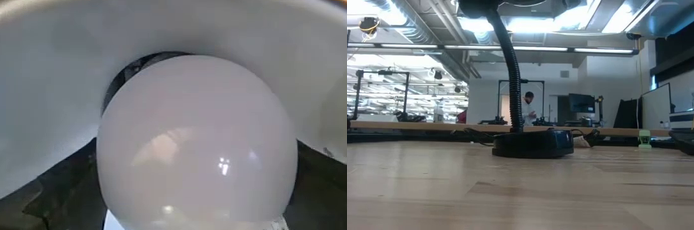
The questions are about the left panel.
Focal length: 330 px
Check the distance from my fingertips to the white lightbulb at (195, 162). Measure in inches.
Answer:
roughly 1.4 inches
